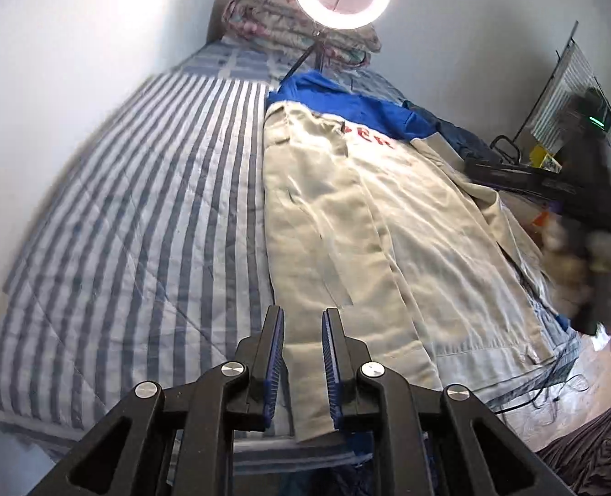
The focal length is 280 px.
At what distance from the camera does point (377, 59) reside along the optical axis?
149.3cm

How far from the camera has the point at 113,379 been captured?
6.09 inches

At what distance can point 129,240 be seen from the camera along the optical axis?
236 mm

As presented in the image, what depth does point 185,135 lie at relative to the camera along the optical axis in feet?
1.253

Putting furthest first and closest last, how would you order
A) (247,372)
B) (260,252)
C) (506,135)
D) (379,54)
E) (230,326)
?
(506,135) > (379,54) > (260,252) > (230,326) > (247,372)

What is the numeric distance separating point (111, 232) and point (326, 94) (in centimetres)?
61.6

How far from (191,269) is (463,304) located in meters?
0.313

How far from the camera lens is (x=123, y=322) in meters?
0.186

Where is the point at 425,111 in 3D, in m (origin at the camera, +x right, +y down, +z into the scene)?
(0.340, -0.383, 0.668)

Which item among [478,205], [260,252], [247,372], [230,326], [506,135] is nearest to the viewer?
[247,372]

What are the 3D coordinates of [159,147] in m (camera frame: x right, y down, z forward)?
(-0.211, -0.146, 0.348)

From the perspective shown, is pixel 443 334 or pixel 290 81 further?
pixel 290 81

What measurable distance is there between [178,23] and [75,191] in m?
0.712

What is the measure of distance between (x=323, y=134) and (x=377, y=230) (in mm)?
212

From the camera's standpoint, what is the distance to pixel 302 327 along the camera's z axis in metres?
0.211

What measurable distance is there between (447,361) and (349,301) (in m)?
0.125

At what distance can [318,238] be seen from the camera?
279 mm

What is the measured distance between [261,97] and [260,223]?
1.398 feet

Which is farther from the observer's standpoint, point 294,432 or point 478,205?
point 478,205

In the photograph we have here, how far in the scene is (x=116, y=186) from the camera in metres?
0.276

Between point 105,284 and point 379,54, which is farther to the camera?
point 379,54

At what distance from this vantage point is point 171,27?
1.820ft

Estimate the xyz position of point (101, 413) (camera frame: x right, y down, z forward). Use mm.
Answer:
(-145, 120, 134)
